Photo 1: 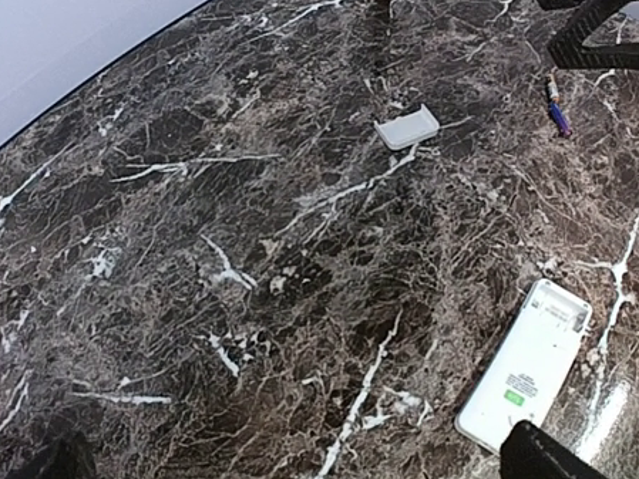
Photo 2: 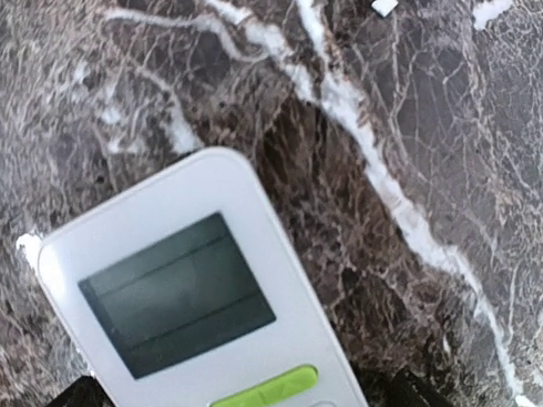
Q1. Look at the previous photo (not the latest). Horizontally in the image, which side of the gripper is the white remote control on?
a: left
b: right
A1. b

